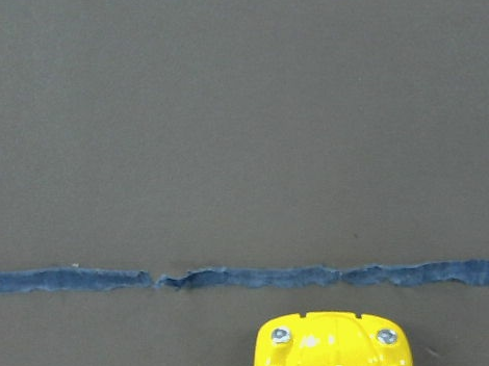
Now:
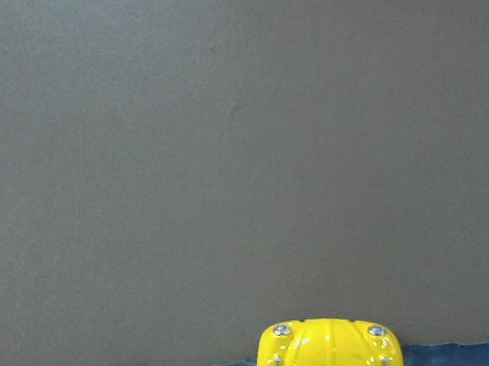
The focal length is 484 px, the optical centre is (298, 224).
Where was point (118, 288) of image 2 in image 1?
[183, 181]
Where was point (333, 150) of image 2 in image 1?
[428, 40]
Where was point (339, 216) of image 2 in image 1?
[429, 120]
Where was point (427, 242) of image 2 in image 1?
out of view
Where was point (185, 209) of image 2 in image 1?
[257, 96]
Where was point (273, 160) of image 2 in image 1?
[359, 45]
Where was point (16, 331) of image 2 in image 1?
[69, 220]
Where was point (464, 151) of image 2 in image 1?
out of view
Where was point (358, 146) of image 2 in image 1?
[457, 37]
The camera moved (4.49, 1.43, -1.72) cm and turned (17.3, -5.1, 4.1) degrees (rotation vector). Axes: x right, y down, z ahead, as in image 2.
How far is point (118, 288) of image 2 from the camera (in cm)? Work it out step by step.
In image 1: (183, 181)
Lens distortion: small
Without the rotation = (183, 181) rotated by (-17.3, 5.1, -4.1) degrees = (229, 335)
Shift in x = 229 - 118 = 111 px
Pixels from centre = 229 - 298 = -69 px
Depth = (focal length × move right - pixels from centre × move ahead) / shift = (484 × 4.49 - (-69) × (-1.72)) / 111 = (2173.16 - 118.68) / 111 = 2054.48 / 111 = 18.5 cm
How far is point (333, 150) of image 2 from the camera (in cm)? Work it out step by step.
In image 1: (428, 40)
Lens distortion: small
Without the rotation = (428, 40) rotated by (-17.3, 5.1, -4.1) degrees = (457, 182)
Shift in x = 457 - 333 = 124 px
Pixels from centre = 457 - 298 = 159 px
Depth = (focal length × move right - pixels from centre × move ahead) / shift = (484 × 4.49 - 159 × (-1.72)) / 124 = (2173.16 - (-273.48)) / 124 = 2446.64 / 124 = 19.7 cm
